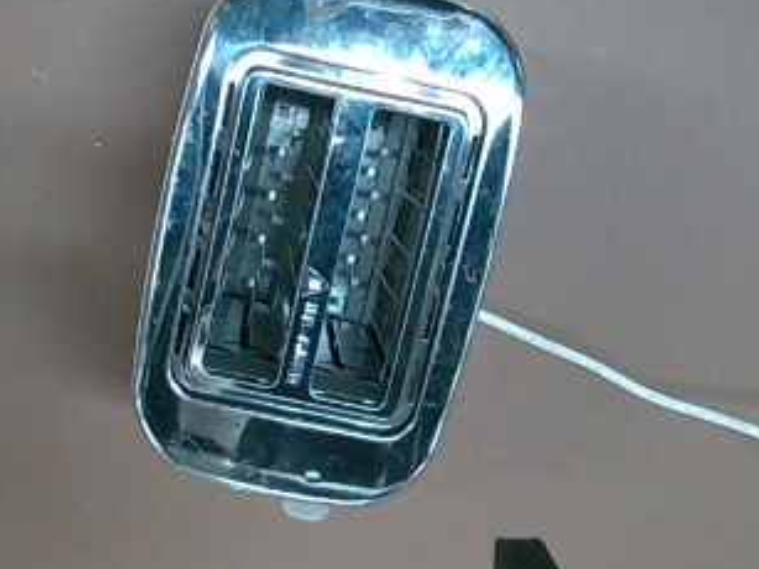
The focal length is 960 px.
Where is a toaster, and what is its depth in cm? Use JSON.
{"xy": [330, 231], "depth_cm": 43.4}
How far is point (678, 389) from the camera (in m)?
0.632
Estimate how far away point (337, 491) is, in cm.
45.7
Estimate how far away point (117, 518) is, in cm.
64.7
